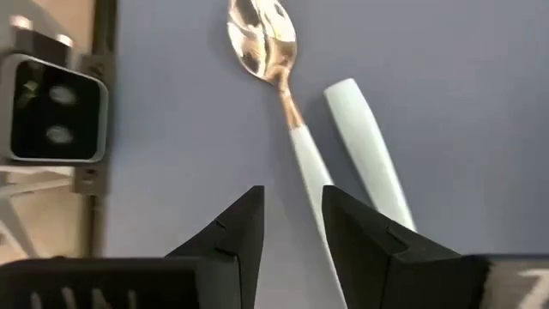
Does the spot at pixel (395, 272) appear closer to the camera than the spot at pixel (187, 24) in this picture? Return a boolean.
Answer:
true
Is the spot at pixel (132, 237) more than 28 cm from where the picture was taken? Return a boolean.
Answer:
false
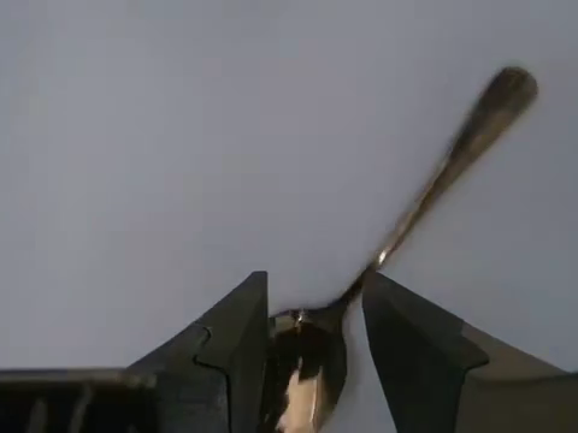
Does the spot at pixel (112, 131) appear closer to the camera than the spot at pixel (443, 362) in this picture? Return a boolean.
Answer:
false
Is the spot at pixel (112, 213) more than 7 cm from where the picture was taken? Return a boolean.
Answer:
true
